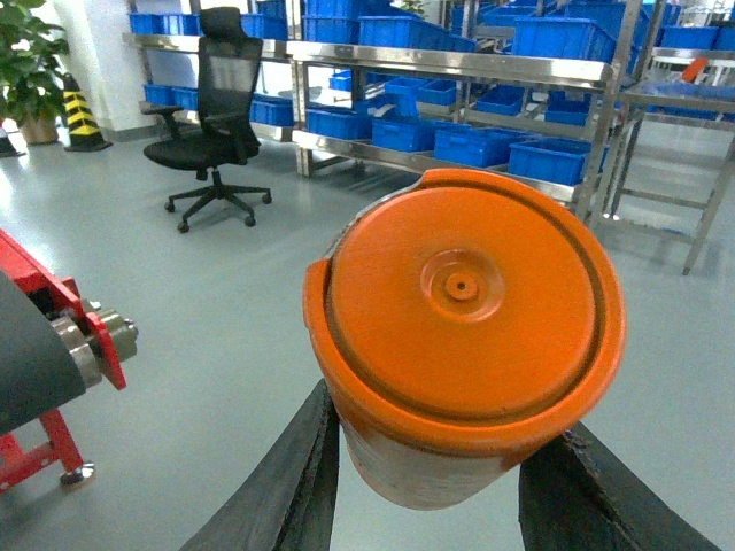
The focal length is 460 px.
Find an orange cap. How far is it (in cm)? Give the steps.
Location: (465, 333)
Edge pixels: (373, 204), (540, 447)
Size in pixels = sqrt((540 - 373)^2 + (447 - 204)^2) = 295 px
Real size: about 4.1 cm
Distance from the camera = focal length * real size / size in pixels = 460 * 4.1 / 295 = 6.4 cm
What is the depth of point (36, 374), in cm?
46.7
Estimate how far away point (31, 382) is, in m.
0.464
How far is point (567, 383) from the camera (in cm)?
6.2
